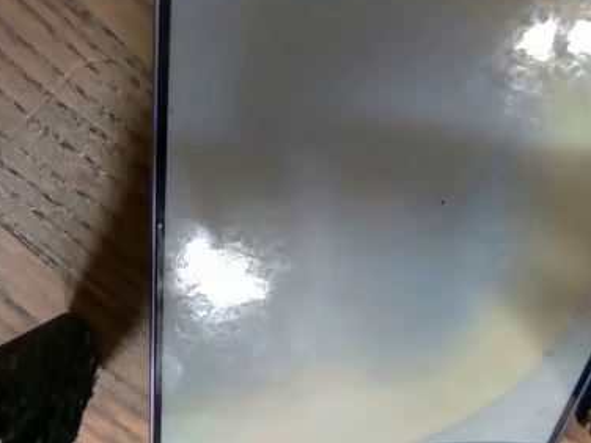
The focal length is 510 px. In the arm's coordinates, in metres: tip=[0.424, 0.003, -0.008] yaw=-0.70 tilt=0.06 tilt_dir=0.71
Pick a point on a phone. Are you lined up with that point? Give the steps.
Phone: at (458, 49)
Going straight down, the gripper lands at: (337, 334)
Gap right in the picture: about 0.018 m
Gap up in the picture: about 0.055 m
Picture right, in the arm's axes = (cos(yaw), sin(yaw)) = (cos(-0.70), sin(-0.70)) = (0.765, -0.644)
Picture up, in the arm's axes = (-sin(yaw), cos(yaw)) = (0.644, 0.765)
Move = gap right * picture right + gap up * picture up = 0.018 * (0.765, -0.644) + 0.055 * (0.644, 0.765) = (0.049, 0.030) m
Goal = tip + move = (0.424, 0.003) + (0.049, 0.030) = (0.473, 0.033) m
Length of the move = sqrt(0.049^2 + 0.030^2) = 0.057 m
Lined up (within 0.02 m)? 0.057 >= 0.02, so no
